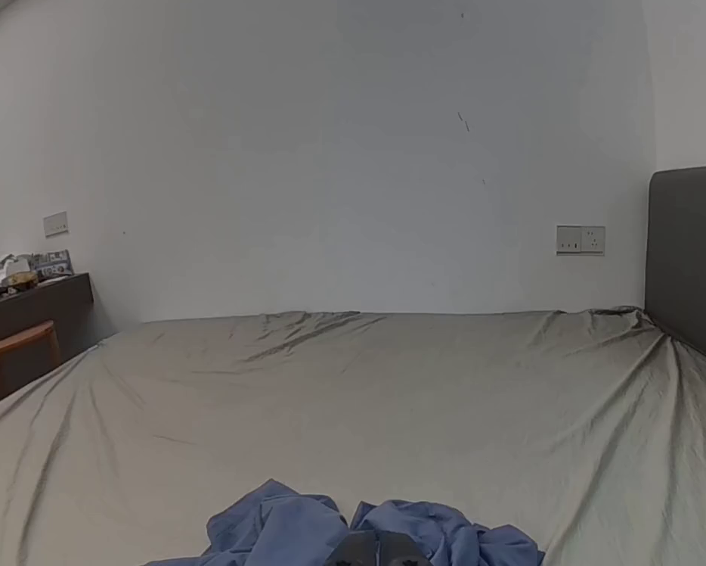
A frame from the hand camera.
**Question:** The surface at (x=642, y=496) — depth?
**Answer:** 0.441 m

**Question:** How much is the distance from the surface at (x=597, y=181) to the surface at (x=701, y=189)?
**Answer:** 0.418 m

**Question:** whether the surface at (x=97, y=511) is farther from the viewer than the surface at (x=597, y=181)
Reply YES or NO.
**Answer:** NO

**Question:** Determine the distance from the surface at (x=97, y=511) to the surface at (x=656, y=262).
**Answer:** 1.580 m

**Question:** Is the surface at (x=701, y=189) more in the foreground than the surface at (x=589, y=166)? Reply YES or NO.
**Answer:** YES

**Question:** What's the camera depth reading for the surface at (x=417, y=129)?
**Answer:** 1.374 m

